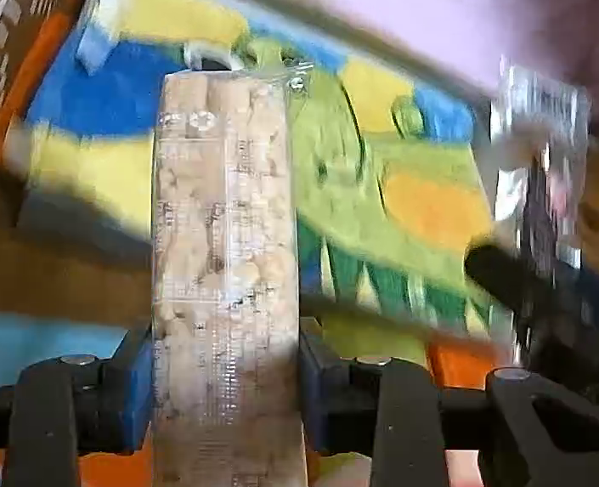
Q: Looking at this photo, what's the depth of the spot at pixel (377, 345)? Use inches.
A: Looks like 14.6 inches.
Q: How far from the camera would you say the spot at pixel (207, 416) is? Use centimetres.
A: Looks like 13.4 centimetres.
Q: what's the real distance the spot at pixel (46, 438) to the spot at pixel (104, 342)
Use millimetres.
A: Best guess: 233 millimetres.
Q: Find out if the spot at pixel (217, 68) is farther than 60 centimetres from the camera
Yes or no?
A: no
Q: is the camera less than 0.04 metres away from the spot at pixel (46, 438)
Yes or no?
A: no
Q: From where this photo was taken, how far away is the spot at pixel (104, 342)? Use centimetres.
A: 29.9 centimetres from the camera.
